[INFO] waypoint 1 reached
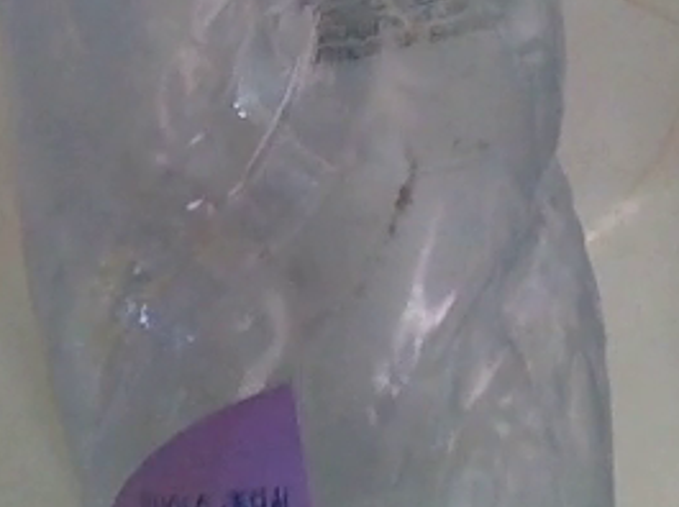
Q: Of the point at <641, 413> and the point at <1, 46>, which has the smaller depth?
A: point at <1, 46>
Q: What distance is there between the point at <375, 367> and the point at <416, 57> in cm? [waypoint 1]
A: 4.2
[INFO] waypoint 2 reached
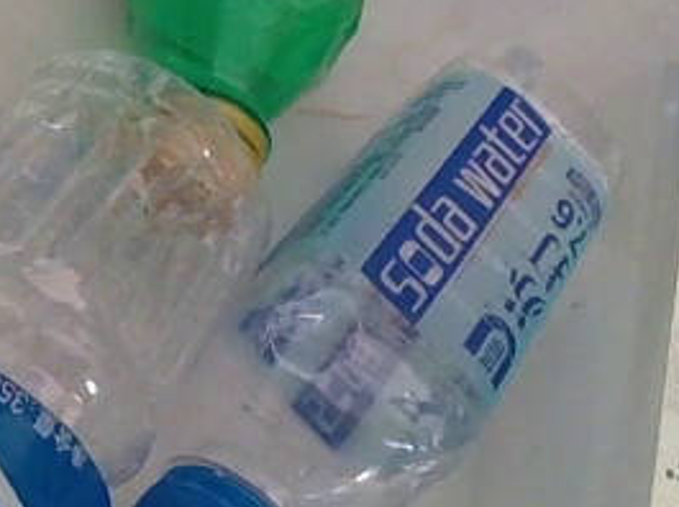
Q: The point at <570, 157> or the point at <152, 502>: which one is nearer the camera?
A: point at <152, 502>
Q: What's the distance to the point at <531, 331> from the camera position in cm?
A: 22.5
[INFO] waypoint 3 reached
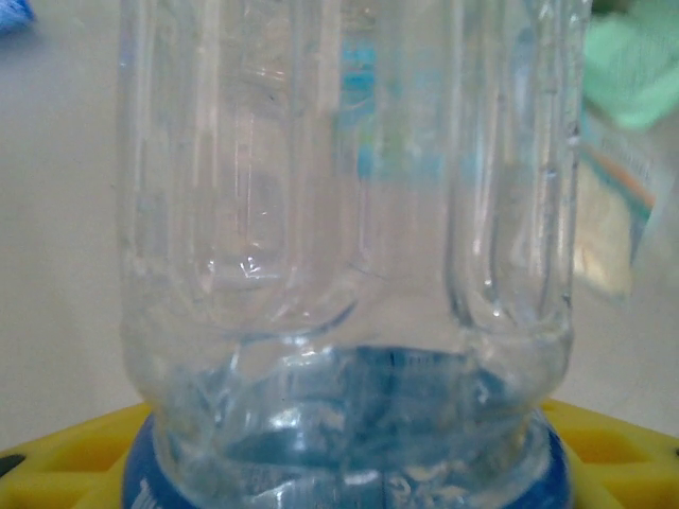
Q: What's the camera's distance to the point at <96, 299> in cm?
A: 19.1
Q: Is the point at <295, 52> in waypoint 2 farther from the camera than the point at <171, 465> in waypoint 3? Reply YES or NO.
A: YES.
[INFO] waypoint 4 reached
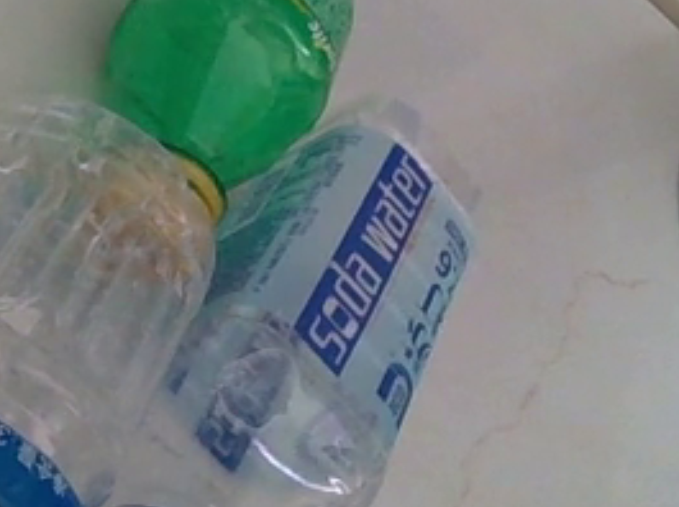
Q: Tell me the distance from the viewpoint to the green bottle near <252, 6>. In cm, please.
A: 24.7
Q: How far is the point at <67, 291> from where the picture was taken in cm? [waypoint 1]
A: 12.4
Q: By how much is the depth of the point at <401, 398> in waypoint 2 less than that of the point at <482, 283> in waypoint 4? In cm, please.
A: 18.6
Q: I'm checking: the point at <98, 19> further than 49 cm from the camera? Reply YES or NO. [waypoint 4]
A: NO.
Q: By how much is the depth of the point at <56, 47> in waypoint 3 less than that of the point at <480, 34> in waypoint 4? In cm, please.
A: 22.1
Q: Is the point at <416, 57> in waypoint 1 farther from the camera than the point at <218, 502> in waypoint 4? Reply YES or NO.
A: NO.
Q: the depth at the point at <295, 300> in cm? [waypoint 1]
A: 13.2
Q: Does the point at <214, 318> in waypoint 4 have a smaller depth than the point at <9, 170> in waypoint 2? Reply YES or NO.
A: NO.
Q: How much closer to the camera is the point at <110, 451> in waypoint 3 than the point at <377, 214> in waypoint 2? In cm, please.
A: 14.1
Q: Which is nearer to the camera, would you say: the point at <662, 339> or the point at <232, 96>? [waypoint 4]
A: point at <232, 96>
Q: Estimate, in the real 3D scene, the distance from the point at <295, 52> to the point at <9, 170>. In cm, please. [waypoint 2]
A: 8.9
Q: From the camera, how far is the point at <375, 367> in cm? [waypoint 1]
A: 13.6
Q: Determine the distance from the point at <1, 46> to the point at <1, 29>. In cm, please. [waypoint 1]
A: 0.2
